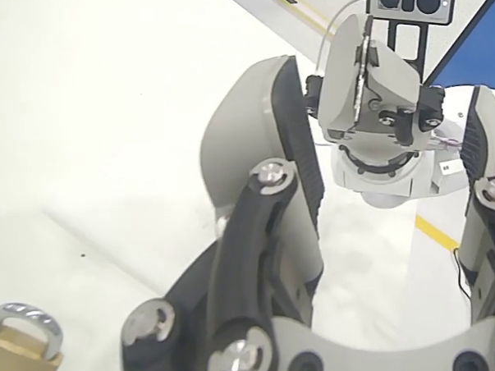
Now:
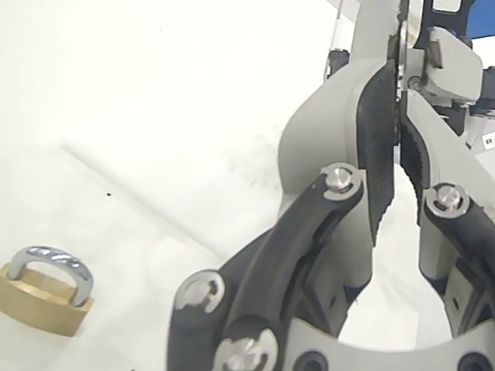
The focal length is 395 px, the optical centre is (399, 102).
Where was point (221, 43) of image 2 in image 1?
[200, 103]
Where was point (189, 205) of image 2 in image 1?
[161, 263]
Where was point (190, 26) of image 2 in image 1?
[170, 89]
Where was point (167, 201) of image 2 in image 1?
[140, 259]
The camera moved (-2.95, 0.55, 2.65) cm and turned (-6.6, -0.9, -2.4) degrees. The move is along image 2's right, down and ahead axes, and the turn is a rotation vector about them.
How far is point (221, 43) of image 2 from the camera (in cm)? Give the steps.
Match in image 1: (200, 103)
Lens distortion: small
Corrected for the turn = (200, 103) rotated by (6.6, 0.9, 2.4) degrees = (207, 49)
Shift in x = 207 - 221 = -14 px
Pixels from centre = 207 - 399 = -192 px
Depth = (focal length × move right - pixels from centre × move ahead) / shift = (395 × (-2.95) - (-192) × 2.65) / (-14) = (-1165.25 - (-508.8)) / (-14) = -656.45 / (-14) = 46.9 cm
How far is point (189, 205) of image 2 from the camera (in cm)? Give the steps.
Match in image 1: (161, 263)
Lens distortion: too large to triangulate
Depth ≈ 29.8 cm
